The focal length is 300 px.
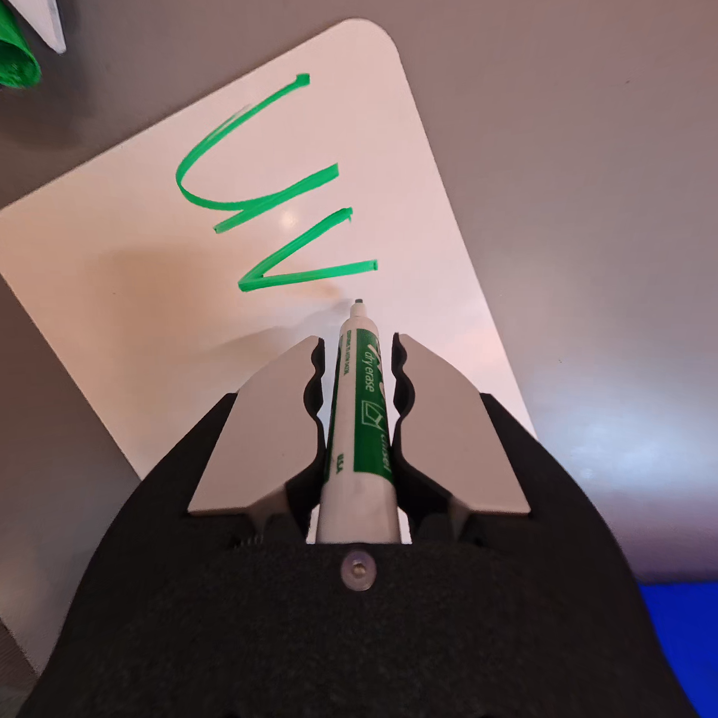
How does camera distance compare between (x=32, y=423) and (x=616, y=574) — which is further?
(x=32, y=423)

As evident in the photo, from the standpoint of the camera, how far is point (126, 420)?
0.585 ft

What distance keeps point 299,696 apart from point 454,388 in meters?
0.077

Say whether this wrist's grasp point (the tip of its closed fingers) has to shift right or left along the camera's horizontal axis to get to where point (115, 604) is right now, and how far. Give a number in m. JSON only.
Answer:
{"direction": "left", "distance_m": 0.039}

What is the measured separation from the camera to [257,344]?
0.170 metres

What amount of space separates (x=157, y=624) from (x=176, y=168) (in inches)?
7.20

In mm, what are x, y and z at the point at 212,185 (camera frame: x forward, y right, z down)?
(153, -74, -88)

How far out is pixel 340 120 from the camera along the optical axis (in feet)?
0.484

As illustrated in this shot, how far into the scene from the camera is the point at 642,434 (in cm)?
18.4

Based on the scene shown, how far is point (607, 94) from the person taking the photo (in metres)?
0.147

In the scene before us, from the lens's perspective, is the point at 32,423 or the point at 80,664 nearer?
the point at 80,664

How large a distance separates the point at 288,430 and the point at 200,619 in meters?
0.041

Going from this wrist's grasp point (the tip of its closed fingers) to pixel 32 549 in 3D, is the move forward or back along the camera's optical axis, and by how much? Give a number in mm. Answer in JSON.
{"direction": "forward", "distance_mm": 53}

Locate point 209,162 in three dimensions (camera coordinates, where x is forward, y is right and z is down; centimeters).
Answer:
(15.1, -7.5, -9.8)

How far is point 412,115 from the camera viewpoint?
147 millimetres

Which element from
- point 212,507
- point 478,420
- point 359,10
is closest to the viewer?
point 212,507

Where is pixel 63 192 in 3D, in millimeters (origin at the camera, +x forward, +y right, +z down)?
(153, -150, -85)

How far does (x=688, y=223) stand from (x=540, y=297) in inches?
3.25

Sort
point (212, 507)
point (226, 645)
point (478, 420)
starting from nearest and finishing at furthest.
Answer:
point (226, 645), point (212, 507), point (478, 420)

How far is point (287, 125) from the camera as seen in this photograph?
5.81 inches

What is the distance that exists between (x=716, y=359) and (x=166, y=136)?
12.67 inches

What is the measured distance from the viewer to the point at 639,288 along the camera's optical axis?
6.52 inches

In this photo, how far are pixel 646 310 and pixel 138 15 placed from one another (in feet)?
0.967

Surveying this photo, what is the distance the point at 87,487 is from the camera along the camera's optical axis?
0.188 m

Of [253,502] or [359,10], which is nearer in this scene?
[253,502]

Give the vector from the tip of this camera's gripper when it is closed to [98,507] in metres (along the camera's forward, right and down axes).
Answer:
(0.047, -0.165, 0.102)

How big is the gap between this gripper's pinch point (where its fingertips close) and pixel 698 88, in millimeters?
206
